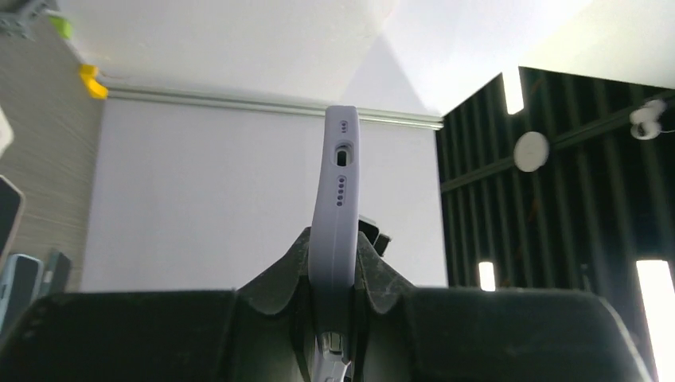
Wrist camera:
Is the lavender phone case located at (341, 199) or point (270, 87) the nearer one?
Pretty sure it's the lavender phone case located at (341, 199).

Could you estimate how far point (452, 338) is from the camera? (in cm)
I'd estimate 3.1 centimetres.

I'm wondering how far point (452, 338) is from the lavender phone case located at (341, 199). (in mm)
Looks like 75 millimetres.

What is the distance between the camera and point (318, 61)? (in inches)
About 30.6 inches from the camera.

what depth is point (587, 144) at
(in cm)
It's 178.6 centimetres away.

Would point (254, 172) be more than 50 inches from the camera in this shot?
No.

